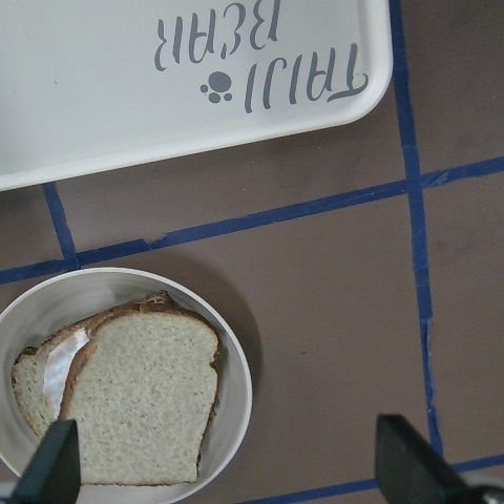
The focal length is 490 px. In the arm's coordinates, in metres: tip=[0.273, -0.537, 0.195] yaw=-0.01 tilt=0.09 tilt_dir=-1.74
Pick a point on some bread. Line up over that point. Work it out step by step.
Bread: pixel (142, 382)
Where the gripper would land: (208, 275)
Error right in the picture ≈ -0.048 m
Error up in the picture ≈ -0.068 m
Picture right, in the arm's axes = (cos(yaw), sin(yaw)) = (cos(-0.01), sin(-0.01)) = (1.000, -0.010)
Picture up, in the arm's axes = (-sin(yaw), cos(yaw)) = (0.010, 1.000)
Move = error right · picture right + error up · picture up = -0.048 · (1.000, -0.010) + (-0.068) · (0.010, 1.000) = (-0.049, -0.068) m
New position = tip + move = (0.273, -0.537) + (-0.049, -0.068) = (0.224, -0.605) m
Distance to move = √((-0.049)² + (-0.068)²) = 0.084 m
Lined up before the move (within 0.02 m)? 0.084 ≥ 0.02, so no
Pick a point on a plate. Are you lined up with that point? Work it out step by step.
Plate: pixel (63, 299)
Where the gripper would land: (208, 275)
Error right in the picture ≈ -0.105 m
Error up in the picture ≈ -0.013 m
Picture right, in the arm's axes = (cos(yaw), sin(yaw)) = (cos(-0.01), sin(-0.01)) = (1.000, -0.010)
Picture up, in the arm's axes = (-sin(yaw), cos(yaw)) = (0.010, 1.000)
Move = error right · picture right + error up · picture up = -0.105 · (1.000, -0.010) + (-0.013) · (0.010, 1.000) = (-0.105, -0.012) m
New position = tip + move = (0.273, -0.537) + (-0.105, -0.012) = (0.168, -0.549) m
Distance to move = √((-0.105)² + (-0.012)²) = 0.106 m
Lined up (within 0.02 m)? 0.106 ≥ 0.02, so no
